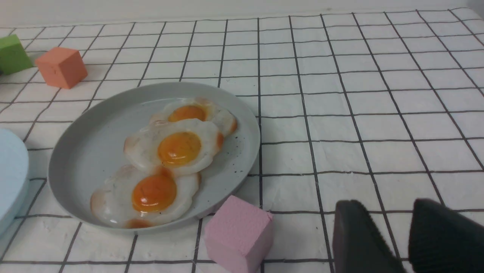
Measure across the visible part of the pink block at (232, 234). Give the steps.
Physical size ~ 4.8 cm
Edge pixels: (207, 222), (268, 251)
Apparent size = sqrt((268 - 207)**2 + (251 - 222)**2) = 68 px
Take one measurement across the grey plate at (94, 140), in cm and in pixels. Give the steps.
Physical size ~ 18.0 cm
Edge pixels: (47, 178), (259, 139)
Apparent size = sqrt((259 - 47)**2 + (178 - 139)**2) = 216 px
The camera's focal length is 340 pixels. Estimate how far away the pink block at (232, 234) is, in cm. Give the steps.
Distance = focal length * physical size / apparent size = 340 * 4.8 / 68 = 24.0 cm
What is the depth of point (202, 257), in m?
0.246
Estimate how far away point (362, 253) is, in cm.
7.9
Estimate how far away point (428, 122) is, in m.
0.335
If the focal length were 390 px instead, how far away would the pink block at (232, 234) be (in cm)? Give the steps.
Distance = focal length * physical size / apparent size = 390 * 4.8 / 68 = 27.5 cm
